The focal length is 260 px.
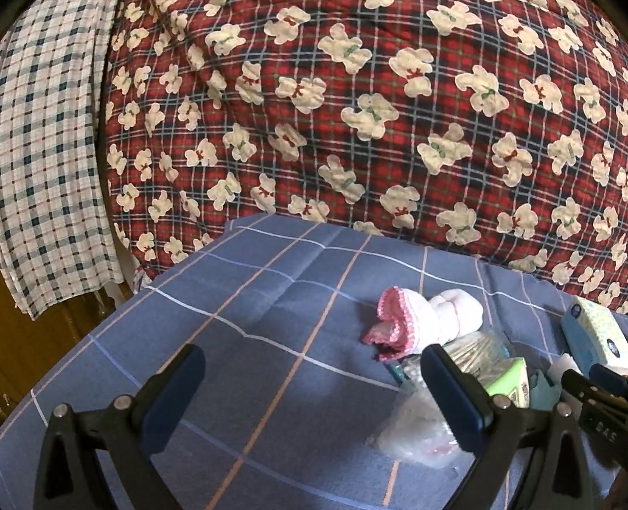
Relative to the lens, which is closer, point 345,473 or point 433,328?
point 345,473

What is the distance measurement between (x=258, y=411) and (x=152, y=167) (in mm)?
571

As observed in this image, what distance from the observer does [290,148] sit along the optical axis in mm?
384

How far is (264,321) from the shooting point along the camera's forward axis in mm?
219

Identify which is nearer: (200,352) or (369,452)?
(200,352)

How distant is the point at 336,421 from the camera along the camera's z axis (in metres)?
0.143

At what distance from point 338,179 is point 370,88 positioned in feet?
0.482

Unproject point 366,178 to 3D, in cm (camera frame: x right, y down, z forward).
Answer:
(7.6, -11.1, 36.2)

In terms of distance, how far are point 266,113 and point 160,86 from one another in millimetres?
301

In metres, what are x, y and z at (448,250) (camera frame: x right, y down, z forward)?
(0.212, -0.010, 0.370)

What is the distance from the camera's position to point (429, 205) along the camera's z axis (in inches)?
13.55

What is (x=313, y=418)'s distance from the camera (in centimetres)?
14.3

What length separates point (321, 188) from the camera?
0.408 meters

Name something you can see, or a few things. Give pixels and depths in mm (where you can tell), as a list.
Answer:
- yellow Vinda tissue box [600,334]
- blue checked sheet [252,322]: 217 mm
- checked cloth [40,152]
- clear plastic bag [417,432]
- green tissue pack [511,381]: 119 mm
- pink frilled cuff [421,324]: 166 mm

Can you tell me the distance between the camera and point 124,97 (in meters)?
0.411

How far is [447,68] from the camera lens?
0.780 ft

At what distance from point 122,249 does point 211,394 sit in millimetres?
664

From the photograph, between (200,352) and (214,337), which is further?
(214,337)
